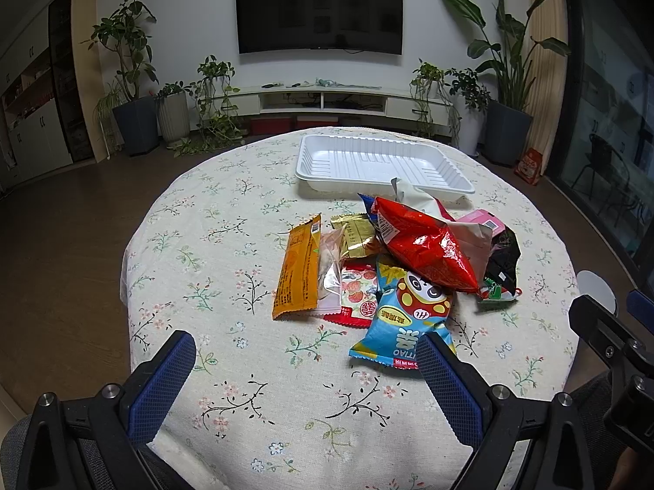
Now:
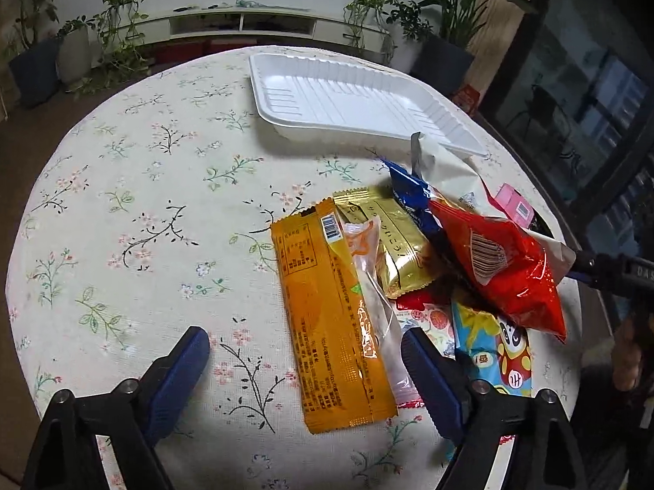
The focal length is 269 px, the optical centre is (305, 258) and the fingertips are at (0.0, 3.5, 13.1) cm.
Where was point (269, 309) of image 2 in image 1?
[275, 264]
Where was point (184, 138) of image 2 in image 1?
[254, 187]
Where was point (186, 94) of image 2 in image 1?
[261, 162]
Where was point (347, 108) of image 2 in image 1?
[367, 170]
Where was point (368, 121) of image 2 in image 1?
[379, 178]
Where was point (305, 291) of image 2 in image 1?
[292, 254]
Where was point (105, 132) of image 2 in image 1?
[206, 179]
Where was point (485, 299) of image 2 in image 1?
[398, 259]
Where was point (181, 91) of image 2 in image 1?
[257, 160]
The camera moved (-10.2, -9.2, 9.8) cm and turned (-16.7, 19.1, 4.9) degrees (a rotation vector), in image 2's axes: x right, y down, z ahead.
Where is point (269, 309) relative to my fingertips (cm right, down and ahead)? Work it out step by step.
In image 1: (275, 264)
Lens distortion: small
With the camera's turn undone = (275, 264) rotated by (16.7, -19.1, -4.9) degrees = (170, 187)
Shift in y = 187 − 309 = -122 px
Pixels from centre = 187 − 258 = -71 px
Depth = (focal length × move down − pixels from centre × move ahead) ÷ shift = (269 × (-9.2) − (-71) × 9.8) ÷ (-122) = (-2474.8 − (-695.8)) ÷ (-122) = -1779 ÷ (-122) = 14.6 cm
Right of the camera = (x − centre x) × depth ÷ focal length = (269 − 305) × 14.6 ÷ 269 = -2.0 cm
Down from the camera = (y − centre y) × depth ÷ focal length = (309 − 258) × 14.6 ÷ 269 = 2.8 cm
Offset = (right, down, depth) − fingertips = (-2.0, 2.8, 14.6) − (0.0, 3.5, 13.1) = (-2.0, -0.7, 1.5) cm
Is that point where the fingertips would close? no
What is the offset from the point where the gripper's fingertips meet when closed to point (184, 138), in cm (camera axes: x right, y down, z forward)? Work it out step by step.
In image 1: (254, 187)
Lens distortion: too large to triangulate
Estimated depth ≈ 18.8 cm
Right of the camera ≈ -9.9 cm
Down from the camera ≈ -9.8 cm
Offset = (right, down, depth) − fingertips = (-9.9, -9.8, 18.8) − (0.0, 3.5, 13.1) = (-9.9, -13.3, 5.7) cm
Is that point where the fingertips would close? no
